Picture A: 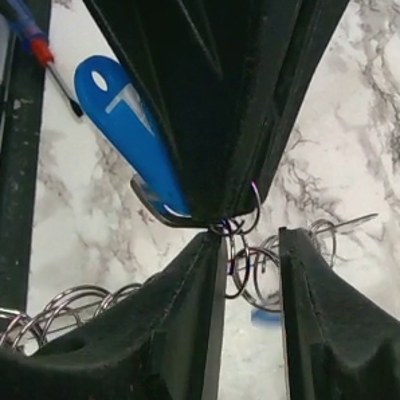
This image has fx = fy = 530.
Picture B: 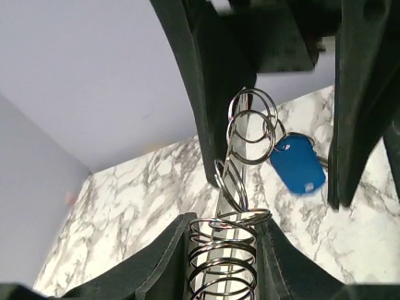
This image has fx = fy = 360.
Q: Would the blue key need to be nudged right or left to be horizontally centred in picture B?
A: left
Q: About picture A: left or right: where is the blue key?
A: left
